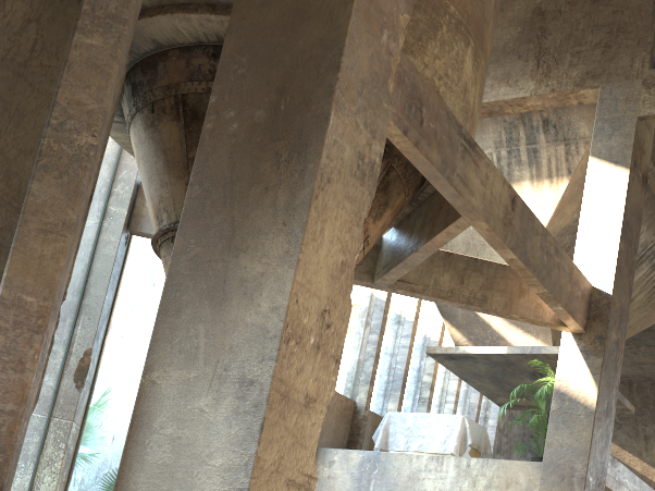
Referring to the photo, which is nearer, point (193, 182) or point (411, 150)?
point (193, 182)

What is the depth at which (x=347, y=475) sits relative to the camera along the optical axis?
13.7 m

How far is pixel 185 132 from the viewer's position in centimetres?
949

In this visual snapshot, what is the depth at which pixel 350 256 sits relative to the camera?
636 centimetres

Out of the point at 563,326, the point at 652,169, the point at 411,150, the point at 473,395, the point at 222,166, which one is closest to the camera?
the point at 222,166

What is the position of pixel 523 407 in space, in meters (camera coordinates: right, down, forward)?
(3.74, 3.04, 17.88)

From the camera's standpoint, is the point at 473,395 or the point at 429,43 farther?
the point at 473,395

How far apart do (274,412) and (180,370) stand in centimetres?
80

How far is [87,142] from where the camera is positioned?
657 centimetres

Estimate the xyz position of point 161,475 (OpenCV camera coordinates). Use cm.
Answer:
(-102, 139, 580)

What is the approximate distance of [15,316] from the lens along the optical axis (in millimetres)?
6097

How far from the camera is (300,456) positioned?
578 centimetres

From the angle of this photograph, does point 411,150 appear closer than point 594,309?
Yes

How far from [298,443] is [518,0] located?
36.4ft

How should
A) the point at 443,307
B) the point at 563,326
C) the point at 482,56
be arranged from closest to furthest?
the point at 482,56 < the point at 563,326 < the point at 443,307

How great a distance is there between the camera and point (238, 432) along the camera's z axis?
18.4 ft

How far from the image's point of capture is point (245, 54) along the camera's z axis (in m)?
6.99

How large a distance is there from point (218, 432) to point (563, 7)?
10913 mm

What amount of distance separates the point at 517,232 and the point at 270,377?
218 inches

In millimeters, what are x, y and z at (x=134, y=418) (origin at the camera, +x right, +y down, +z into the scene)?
(-1236, 1098, 6133)

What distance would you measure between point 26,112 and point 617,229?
7.44m

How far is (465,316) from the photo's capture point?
16.0 m

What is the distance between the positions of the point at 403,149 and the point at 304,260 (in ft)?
10.6
